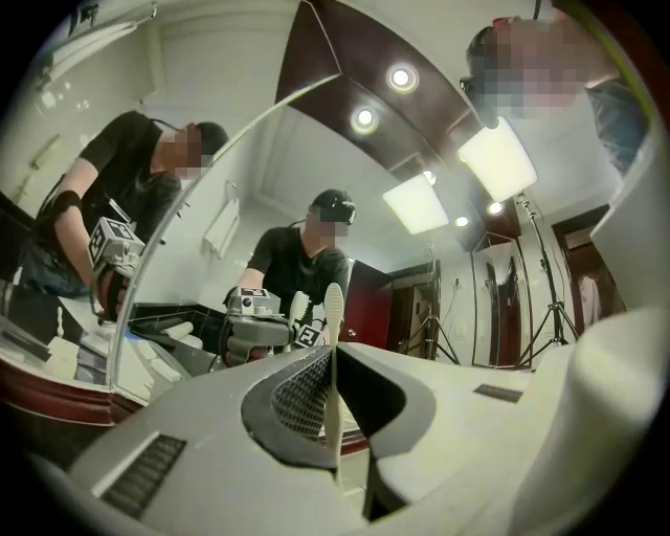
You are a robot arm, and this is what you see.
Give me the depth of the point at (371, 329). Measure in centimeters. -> It's roughly 184.3 cm from the lens.
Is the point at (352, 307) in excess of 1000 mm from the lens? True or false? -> True.
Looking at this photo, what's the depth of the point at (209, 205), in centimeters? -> It's about 70.1 cm away.
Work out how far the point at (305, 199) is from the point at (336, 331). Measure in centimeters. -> Straight line: 161.8 cm.
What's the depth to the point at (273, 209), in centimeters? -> About 167.6 cm from the camera.
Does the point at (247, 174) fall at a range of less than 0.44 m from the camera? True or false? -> False.
